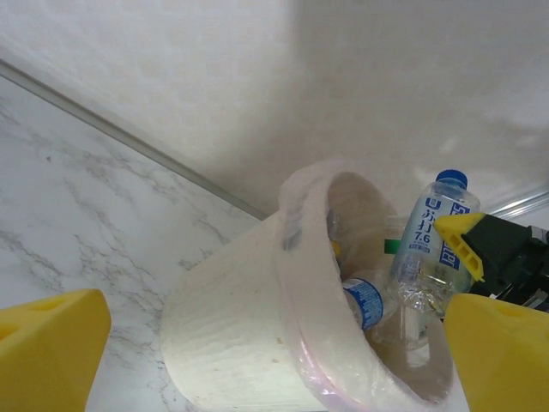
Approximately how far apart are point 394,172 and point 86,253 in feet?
1.839

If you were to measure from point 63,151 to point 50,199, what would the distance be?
80mm

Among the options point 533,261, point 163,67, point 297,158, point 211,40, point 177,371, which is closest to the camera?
point 533,261

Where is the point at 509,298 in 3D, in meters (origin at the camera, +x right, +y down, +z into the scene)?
(0.181, 0.072, 0.255)

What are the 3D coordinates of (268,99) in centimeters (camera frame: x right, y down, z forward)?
(-0.8, -16.6, 53.1)

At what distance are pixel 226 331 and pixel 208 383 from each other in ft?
0.293

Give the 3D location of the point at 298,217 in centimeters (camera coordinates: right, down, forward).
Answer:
(2.4, 1.3, 32.7)

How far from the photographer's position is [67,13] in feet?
1.385

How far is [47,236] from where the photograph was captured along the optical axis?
15.88 inches

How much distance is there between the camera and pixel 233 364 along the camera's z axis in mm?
357

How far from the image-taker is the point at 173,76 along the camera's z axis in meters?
0.496

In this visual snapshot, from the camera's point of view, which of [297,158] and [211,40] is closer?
[211,40]

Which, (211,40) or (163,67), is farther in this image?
(163,67)

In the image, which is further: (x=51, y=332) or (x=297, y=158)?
(x=297, y=158)

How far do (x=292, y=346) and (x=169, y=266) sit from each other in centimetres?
28.0

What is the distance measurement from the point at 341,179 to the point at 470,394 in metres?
0.327

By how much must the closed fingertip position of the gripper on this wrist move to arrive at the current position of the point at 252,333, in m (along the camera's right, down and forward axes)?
(-0.021, 0.097, 0.236)

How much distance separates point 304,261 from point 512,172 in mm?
619

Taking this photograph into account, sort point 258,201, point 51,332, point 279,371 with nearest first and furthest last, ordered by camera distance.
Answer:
point 51,332
point 279,371
point 258,201

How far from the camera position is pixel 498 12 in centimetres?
42.8

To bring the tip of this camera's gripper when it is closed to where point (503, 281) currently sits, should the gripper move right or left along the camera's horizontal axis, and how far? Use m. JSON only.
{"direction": "right", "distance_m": 0.172}

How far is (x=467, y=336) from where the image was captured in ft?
0.277

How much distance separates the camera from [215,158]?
63.6cm

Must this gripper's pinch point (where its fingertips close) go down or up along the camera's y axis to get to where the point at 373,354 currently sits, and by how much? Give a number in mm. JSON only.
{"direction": "down", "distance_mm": 87}

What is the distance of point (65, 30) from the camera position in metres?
0.439

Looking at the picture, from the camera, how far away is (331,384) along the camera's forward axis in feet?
0.936

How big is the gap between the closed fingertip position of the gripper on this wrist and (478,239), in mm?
235
